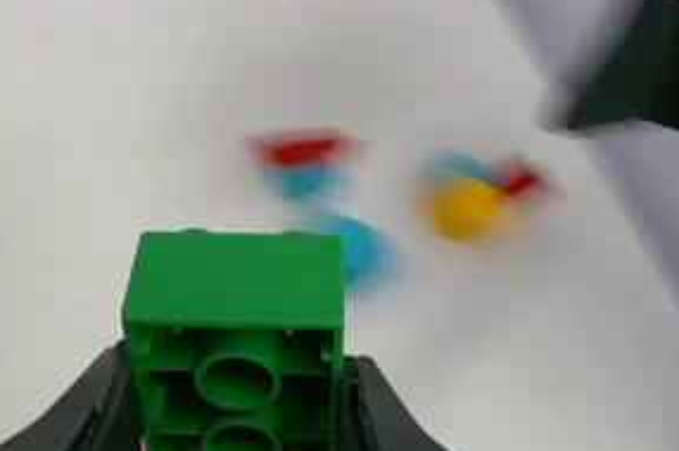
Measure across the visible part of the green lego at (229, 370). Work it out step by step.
Actual size ≈ 3.0 cm
Edge pixels: (134, 367), (340, 374)
Size in the image = √((340 − 134)² + (374 − 367)²) = 206 px
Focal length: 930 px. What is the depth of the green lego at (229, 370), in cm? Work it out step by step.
Distance from the camera = focal length × actual size / size in the image = 930 × 3.0 / 206 = 13.5 cm
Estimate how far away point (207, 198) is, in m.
0.592
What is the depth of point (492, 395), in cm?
68.4
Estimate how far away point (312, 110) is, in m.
0.686
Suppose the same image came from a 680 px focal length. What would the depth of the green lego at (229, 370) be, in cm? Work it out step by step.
Distance from the camera = focal length × actual size / size in the image = 680 × 3.0 / 206 = 9.9 cm
